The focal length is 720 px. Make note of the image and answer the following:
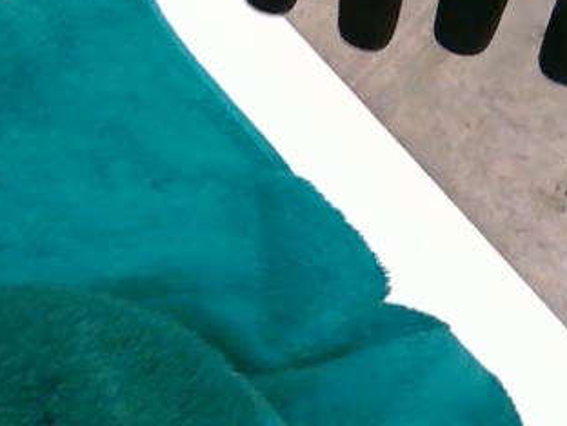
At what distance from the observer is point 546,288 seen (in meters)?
0.64

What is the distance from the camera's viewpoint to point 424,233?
588mm

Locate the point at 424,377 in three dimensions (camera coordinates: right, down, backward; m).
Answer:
(0.065, 0.076, -0.330)

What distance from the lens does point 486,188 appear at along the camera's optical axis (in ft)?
2.15

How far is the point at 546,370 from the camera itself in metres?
0.53

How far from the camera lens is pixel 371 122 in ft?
2.25

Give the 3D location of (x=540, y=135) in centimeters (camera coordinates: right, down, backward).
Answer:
(21.8, -6.4, -62.7)

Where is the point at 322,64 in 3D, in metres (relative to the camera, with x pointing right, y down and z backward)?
(0.037, -0.142, -0.711)

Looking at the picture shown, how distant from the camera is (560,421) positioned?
47.3cm

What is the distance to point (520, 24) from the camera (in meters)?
0.62

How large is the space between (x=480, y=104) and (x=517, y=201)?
0.297ft

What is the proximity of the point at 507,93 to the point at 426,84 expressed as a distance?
0.07 m

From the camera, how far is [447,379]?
0.34 meters

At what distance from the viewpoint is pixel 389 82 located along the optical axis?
2.266 ft
